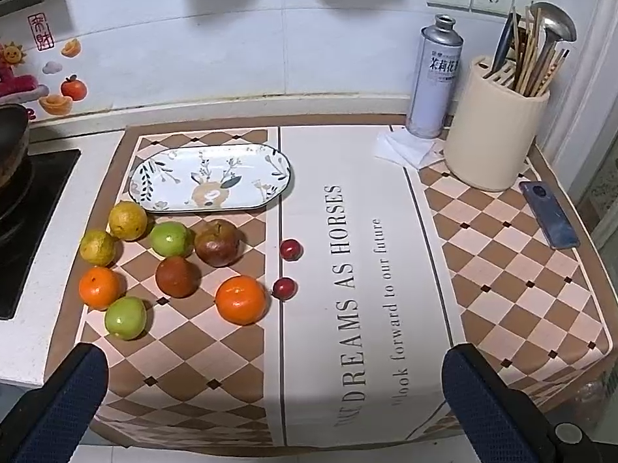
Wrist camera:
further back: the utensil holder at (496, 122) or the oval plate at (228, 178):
oval plate
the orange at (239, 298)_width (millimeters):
66
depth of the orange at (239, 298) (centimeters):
50
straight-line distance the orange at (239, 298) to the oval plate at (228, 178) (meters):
0.26
